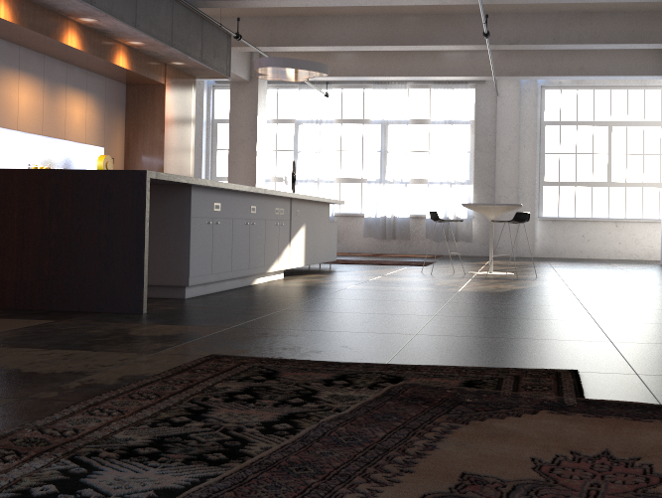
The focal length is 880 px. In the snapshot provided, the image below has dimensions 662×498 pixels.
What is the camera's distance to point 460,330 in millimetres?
5283

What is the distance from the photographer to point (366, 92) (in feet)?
64.5

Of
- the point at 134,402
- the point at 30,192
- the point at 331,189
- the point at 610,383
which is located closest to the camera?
the point at 134,402

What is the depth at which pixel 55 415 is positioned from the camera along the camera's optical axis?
2.79 meters

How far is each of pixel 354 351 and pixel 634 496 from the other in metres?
2.47

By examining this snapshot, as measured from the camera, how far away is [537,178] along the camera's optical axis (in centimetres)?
1894

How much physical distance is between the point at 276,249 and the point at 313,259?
172 centimetres

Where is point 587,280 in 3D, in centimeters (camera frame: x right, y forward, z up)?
(313, 1057, -39)

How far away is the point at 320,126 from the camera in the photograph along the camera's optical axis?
779 inches

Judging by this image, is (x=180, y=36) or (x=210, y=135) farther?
(x=210, y=135)

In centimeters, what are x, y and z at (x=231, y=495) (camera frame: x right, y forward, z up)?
(-21, 195, -53)

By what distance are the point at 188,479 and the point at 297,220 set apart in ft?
27.4

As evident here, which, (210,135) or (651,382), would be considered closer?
(651,382)

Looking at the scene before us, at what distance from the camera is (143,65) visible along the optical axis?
11.1 m

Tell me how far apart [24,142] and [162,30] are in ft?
6.64

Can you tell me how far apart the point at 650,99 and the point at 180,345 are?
1637 cm

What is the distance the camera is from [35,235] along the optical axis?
617cm

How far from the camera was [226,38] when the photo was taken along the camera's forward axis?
12.6 metres

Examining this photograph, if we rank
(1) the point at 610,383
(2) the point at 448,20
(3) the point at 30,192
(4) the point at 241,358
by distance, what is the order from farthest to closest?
(2) the point at 448,20
(3) the point at 30,192
(4) the point at 241,358
(1) the point at 610,383

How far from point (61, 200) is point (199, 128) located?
14270 millimetres

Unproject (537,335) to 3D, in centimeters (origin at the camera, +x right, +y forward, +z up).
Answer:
(121, 508, -50)

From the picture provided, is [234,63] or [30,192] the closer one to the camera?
[30,192]

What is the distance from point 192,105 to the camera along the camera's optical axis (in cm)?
1273
